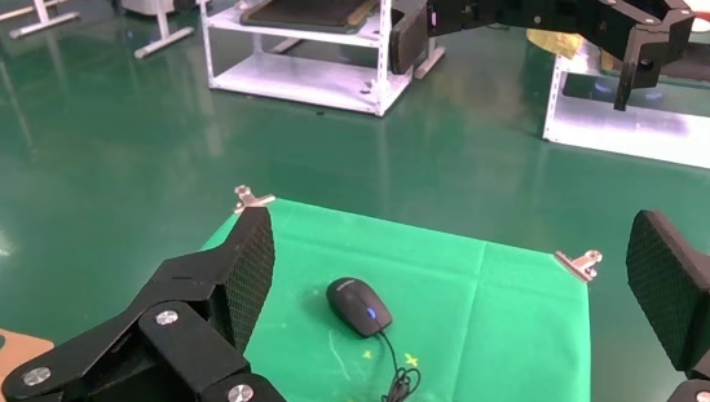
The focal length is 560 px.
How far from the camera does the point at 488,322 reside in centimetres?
72.9

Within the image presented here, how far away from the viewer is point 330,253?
850 millimetres

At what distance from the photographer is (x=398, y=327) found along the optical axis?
0.73 metres

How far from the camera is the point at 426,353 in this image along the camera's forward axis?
2.276 feet

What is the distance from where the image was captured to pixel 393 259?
2.742 ft

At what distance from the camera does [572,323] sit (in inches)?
28.33

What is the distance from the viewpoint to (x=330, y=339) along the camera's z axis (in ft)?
2.36

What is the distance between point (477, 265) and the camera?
82.0 centimetres

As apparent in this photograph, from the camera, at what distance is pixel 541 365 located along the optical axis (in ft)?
2.20
